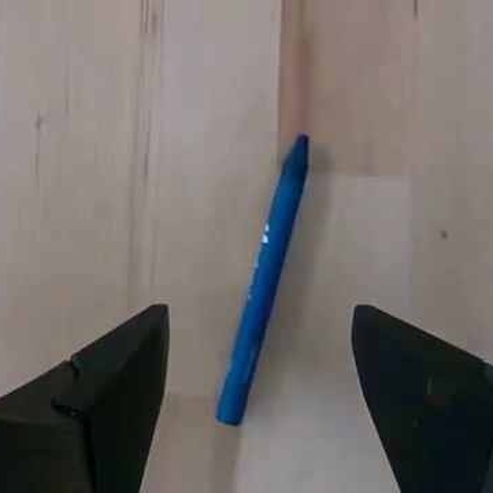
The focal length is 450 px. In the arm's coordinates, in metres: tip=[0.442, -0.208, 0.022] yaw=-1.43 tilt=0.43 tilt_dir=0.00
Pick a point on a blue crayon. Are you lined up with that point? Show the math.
Blue crayon: at (264, 280)
Where the gripper would land: (258, 320)
Error right in the picture ~ 0.002 m
Error up in the picture ~ 0.012 m
Picture right, in the arm's axes = (cos(yaw), sin(yaw)) = (cos(-1.43), sin(-1.43)) = (0.140, -0.990)
Picture up, in the arm's axes = (-sin(yaw), cos(yaw)) = (0.990, 0.140)
Move = error right * picture right + error up * picture up = 0.002 * (0.140, -0.990) + 0.012 * (0.990, 0.140) = (0.012, 0.000) m
New position = tip + move = (0.442, -0.208) + (0.012, 0.000) = (0.454, -0.208) m
Length of the move = sqrt(0.012**2 + 0.000**2) = 0.012 m
Lined up (within 0.02 m)? 0.012 < 0.02, so yes
